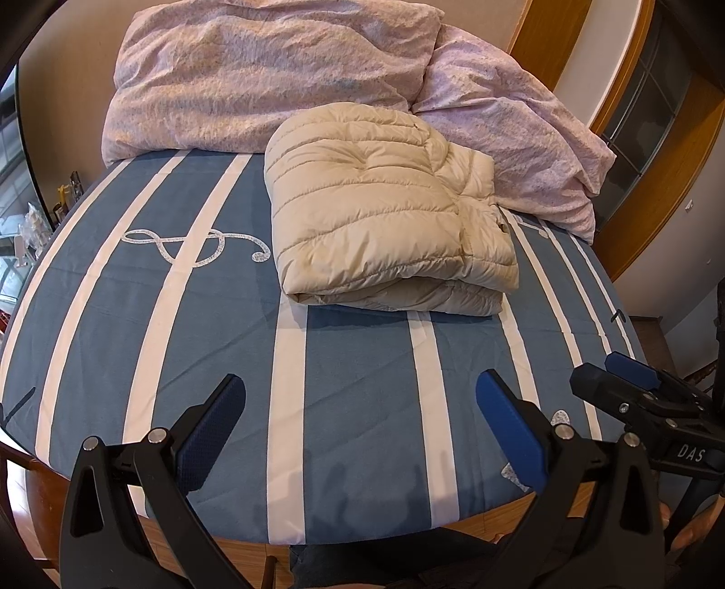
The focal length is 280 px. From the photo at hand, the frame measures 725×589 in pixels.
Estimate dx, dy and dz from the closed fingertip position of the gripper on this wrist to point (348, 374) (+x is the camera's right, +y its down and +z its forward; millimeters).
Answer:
(-11, 33, 99)

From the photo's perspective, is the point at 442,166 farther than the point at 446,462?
Yes

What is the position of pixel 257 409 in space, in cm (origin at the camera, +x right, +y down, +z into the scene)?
(-8.1, 8.9, 19.2)

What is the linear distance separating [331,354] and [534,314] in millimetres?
292

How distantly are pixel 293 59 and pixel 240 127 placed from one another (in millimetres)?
147

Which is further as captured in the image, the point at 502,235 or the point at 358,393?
the point at 502,235

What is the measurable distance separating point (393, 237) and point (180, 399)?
0.712 feet

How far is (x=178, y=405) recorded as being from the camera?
0.584ft

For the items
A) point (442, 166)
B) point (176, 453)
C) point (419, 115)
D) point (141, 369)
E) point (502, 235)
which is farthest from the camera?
point (419, 115)

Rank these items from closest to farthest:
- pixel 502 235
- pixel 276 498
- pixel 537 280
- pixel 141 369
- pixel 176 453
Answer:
1. pixel 176 453
2. pixel 276 498
3. pixel 141 369
4. pixel 502 235
5. pixel 537 280

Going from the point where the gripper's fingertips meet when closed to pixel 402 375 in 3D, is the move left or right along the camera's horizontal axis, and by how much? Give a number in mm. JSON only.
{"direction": "right", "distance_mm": 36}

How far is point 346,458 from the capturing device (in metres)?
0.186

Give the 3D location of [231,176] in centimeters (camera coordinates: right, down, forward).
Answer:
(-19.8, -18.0, 36.6)

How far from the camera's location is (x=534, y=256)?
17.27 inches

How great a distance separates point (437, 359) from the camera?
0.851 ft

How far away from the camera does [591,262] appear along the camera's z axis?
52.7 centimetres

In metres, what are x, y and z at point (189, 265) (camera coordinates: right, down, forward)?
(-0.185, -0.031, 0.257)

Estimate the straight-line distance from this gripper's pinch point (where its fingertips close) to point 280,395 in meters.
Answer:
0.107

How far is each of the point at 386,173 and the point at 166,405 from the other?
0.965 ft

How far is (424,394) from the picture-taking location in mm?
234

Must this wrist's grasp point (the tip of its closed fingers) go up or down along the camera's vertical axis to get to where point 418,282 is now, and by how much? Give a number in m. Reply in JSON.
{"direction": "up", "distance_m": 0.045}

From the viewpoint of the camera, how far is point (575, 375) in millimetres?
109

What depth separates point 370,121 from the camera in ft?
1.010

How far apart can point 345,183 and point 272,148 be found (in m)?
0.150

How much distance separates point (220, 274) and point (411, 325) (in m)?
0.203

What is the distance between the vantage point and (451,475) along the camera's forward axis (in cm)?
19.2

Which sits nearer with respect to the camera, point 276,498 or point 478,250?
point 276,498
